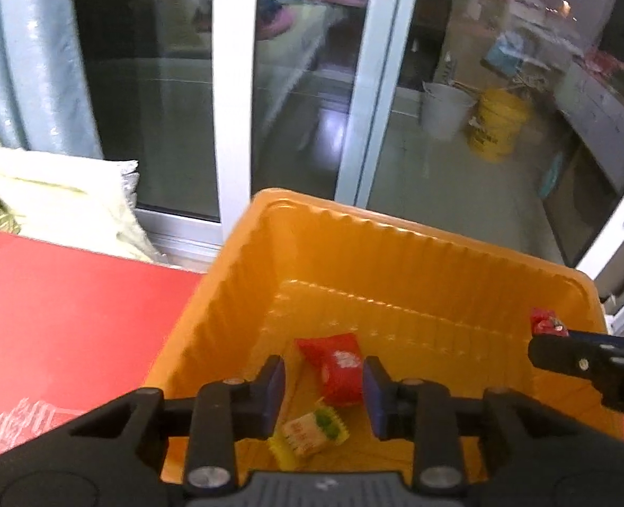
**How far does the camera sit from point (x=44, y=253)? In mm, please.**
roughly 301 mm

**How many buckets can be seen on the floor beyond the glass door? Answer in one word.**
Two

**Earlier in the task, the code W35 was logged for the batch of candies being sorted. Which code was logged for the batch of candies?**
W35

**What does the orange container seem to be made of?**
Plastic

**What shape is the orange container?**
Rectangular with rounded corners

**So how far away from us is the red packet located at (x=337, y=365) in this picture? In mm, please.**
roughly 228 mm

